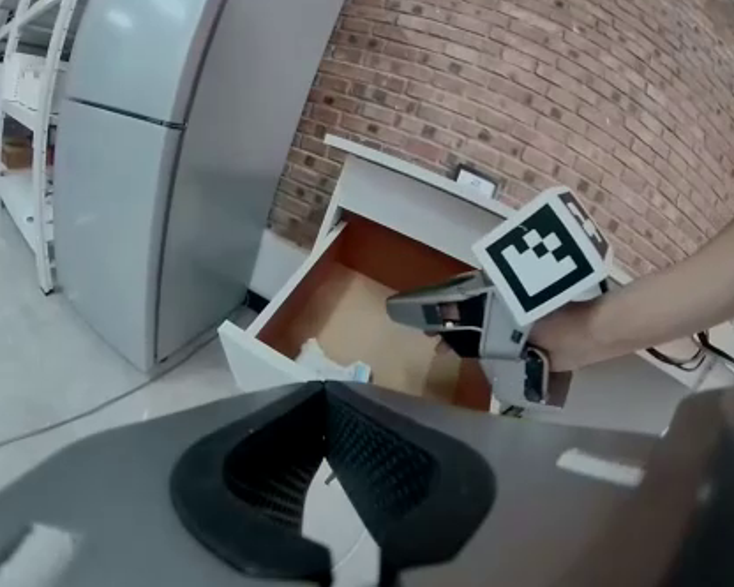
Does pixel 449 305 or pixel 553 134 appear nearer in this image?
pixel 449 305

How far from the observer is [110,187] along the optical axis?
36.7 centimetres

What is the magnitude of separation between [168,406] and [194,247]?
44.3cm

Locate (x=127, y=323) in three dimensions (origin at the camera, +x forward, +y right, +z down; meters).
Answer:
(0.513, -0.590, 0.099)

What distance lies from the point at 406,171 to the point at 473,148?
0.647 m

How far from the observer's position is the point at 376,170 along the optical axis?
0.347 meters

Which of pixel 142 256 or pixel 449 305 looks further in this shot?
pixel 142 256

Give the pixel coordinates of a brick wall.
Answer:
(560, 34)

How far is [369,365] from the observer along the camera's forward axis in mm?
400

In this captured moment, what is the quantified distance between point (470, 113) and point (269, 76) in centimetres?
62.2

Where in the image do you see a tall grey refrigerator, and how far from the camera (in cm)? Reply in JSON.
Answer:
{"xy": [189, 71], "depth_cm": 28.6}

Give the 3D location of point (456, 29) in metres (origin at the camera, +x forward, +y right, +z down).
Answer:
(0.605, 0.331, -0.836)

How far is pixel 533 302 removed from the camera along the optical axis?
157mm

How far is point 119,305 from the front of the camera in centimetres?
49.5

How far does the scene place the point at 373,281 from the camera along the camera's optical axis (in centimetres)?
50.5

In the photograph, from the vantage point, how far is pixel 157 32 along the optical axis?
0.767 feet

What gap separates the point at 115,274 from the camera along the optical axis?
45.5 centimetres

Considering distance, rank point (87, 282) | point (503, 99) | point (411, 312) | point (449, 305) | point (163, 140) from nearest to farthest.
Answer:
point (449, 305)
point (411, 312)
point (163, 140)
point (87, 282)
point (503, 99)

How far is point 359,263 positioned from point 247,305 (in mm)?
788
